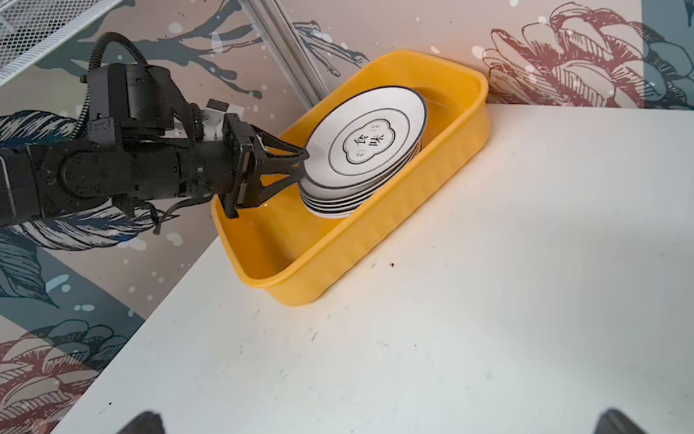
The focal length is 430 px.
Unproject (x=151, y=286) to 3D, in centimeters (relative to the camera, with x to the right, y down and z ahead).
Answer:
(-30.2, 9.8, 70.9)

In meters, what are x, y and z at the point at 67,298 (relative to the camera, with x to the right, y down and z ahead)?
(-0.381, 0.102, 0.634)

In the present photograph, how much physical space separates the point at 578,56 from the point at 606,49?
0.031 m

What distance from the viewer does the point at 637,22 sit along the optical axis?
1.301ft

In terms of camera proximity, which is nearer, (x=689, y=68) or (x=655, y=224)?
(x=655, y=224)

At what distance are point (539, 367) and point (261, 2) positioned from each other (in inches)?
25.35

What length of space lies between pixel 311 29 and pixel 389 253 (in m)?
0.422

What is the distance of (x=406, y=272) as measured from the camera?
45.8cm

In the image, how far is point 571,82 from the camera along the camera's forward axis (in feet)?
1.588

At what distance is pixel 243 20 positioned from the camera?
0.718m

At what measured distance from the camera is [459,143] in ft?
1.561

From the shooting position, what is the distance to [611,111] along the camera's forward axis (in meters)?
0.452

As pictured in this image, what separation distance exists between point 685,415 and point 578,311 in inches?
3.65

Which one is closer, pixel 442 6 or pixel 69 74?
pixel 442 6

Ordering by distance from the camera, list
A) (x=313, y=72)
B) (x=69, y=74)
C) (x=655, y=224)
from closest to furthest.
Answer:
(x=655, y=224) < (x=69, y=74) < (x=313, y=72)

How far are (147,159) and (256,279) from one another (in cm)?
15.3

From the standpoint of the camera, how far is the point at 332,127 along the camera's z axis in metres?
0.620

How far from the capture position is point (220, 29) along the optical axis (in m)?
0.696

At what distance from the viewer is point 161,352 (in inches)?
22.75

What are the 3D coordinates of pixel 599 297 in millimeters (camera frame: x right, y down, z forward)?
(207, 61, 343)

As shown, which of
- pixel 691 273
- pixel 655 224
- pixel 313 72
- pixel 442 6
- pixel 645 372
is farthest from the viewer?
pixel 313 72

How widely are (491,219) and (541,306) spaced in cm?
10.8
